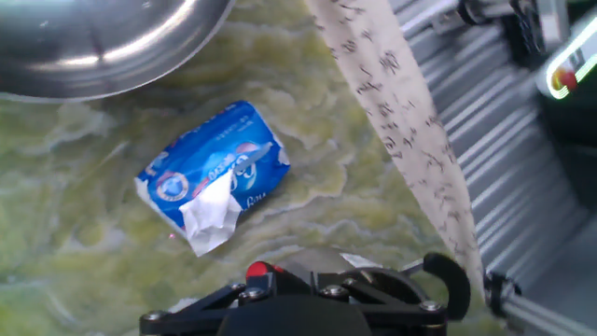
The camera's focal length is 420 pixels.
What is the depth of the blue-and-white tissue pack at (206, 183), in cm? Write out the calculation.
True span ≈ 14.2 cm
Edges: (168, 221), (267, 125)
Span in pixels = √((267 − 168)² + (221 − 125)²) = 138 px
Distance = focal length × true span ÷ span in pixels = 420 × 14.2 ÷ 138 = 43.2 cm
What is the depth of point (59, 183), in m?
0.419
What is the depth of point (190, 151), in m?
0.437
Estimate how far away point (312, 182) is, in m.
0.534
